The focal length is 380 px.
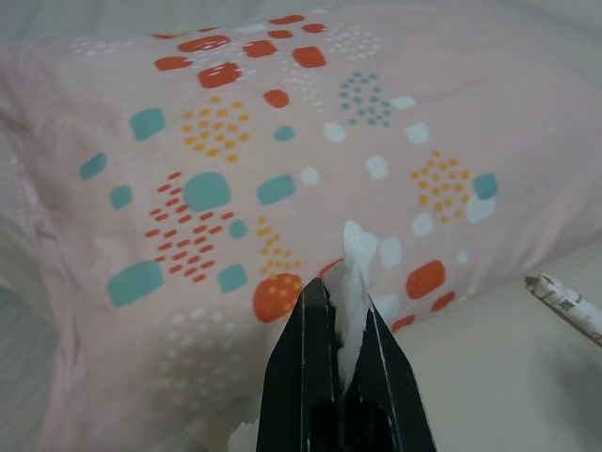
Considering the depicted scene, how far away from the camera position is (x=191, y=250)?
0.242 metres

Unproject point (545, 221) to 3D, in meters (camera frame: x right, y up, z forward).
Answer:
(0.213, 0.004, 0.334)

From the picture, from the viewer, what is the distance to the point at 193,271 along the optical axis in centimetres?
23.9

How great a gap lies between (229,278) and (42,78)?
8.93 inches

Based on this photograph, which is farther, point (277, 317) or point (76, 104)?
point (76, 104)

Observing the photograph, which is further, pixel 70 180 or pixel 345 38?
pixel 345 38

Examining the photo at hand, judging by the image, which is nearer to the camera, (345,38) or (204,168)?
(204,168)

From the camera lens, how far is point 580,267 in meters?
0.403

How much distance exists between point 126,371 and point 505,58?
0.433 metres

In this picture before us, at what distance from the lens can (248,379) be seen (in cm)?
25.2

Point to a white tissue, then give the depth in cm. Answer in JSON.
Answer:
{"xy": [356, 274], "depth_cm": 8.5}

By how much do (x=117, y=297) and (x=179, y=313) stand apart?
0.042 meters

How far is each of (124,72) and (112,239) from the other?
0.138m

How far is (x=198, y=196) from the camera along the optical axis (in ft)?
0.818

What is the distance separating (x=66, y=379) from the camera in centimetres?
28.2

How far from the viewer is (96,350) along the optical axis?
0.809ft

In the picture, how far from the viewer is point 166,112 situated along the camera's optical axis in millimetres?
274

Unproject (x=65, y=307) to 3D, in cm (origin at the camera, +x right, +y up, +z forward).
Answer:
(-19.8, -6.8, 31.6)
